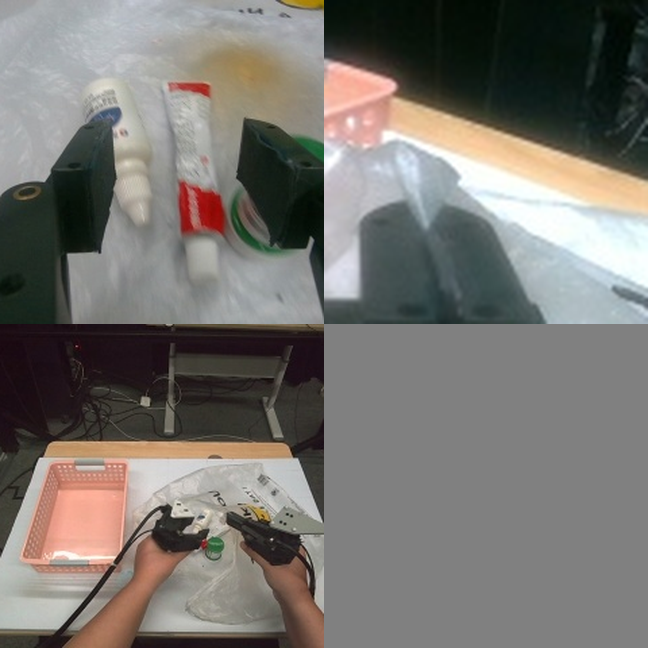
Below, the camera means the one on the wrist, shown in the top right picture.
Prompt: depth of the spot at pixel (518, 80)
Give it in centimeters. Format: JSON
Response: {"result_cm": 157.3}

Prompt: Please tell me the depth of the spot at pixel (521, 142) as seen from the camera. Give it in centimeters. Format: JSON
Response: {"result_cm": 59.7}

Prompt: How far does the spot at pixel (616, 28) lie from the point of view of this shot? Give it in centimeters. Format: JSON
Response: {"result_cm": 197.9}

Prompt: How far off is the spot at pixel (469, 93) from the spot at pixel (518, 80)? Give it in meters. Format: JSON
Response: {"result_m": 0.110}

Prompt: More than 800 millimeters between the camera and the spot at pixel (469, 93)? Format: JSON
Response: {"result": true}

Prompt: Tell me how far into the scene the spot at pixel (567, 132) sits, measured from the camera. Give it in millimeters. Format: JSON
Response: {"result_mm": 1800}

